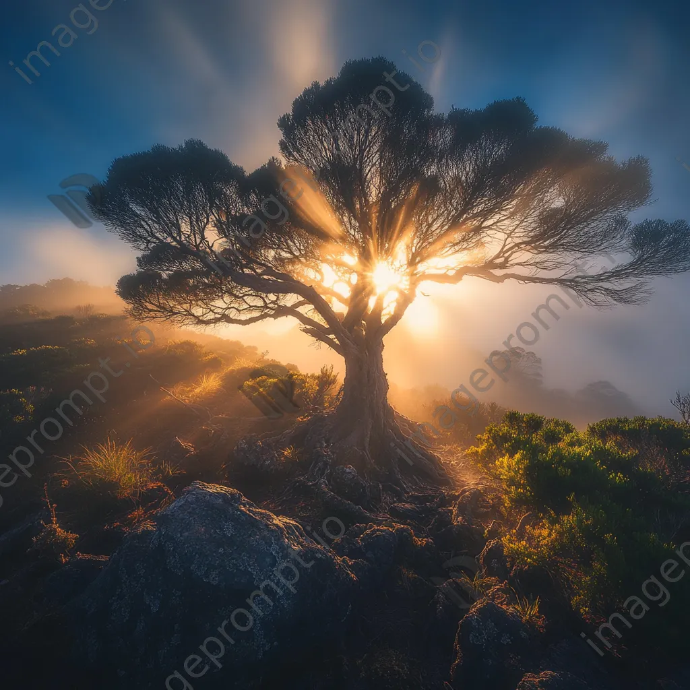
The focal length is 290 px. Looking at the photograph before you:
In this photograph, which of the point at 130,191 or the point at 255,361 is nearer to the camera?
the point at 130,191

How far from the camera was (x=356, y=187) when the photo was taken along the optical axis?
22.7ft

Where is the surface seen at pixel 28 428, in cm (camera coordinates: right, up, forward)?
(-811, -213, 750)

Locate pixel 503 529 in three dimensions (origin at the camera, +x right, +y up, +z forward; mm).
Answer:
(2792, -3257, 5172)

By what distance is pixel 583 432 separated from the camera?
7965 millimetres

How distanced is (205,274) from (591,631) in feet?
29.4

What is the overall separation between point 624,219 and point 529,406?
3932cm

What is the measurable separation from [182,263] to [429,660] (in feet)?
27.7

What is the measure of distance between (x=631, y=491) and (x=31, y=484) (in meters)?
10.9

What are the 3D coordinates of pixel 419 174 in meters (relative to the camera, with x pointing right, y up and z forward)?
(1.76, 4.03, 6.90)

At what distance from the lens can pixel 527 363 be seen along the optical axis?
147ft

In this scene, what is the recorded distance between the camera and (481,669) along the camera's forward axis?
8.61 ft

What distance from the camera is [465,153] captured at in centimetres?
700

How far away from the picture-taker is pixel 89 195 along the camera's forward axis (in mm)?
6910

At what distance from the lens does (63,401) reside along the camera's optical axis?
847 cm

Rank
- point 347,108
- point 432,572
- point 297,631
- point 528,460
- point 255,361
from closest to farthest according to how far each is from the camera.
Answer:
point 297,631, point 432,572, point 528,460, point 347,108, point 255,361

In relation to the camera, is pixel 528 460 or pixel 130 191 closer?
pixel 528 460

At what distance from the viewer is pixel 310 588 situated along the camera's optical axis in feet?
9.00

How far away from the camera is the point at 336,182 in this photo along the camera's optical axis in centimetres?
685

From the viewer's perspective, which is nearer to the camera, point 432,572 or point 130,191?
point 432,572

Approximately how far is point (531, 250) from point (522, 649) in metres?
8.57

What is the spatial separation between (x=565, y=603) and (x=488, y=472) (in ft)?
12.9

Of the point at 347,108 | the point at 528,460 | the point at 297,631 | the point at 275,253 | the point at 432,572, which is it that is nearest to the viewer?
the point at 297,631
